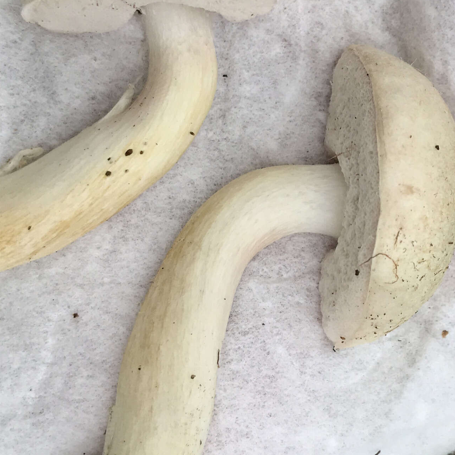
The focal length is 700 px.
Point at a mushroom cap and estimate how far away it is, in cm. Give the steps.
Position in the image: (389, 195)
Edge pixels: (380, 334), (396, 59)
Size in the image = sqrt((396 - 380)**2 + (334 - 59)**2) = 275 px
Actual size ~ 5.3 cm
Depth = focal length * actual size / size in the image = 700 * 5.3 / 275 = 13.5 cm
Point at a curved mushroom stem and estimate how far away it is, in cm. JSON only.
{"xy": [176, 376], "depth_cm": 14.9}
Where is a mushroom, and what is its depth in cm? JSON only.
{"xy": [202, 284], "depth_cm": 15.3}
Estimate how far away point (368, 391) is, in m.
0.17
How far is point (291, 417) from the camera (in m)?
0.17
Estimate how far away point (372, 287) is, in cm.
13.4
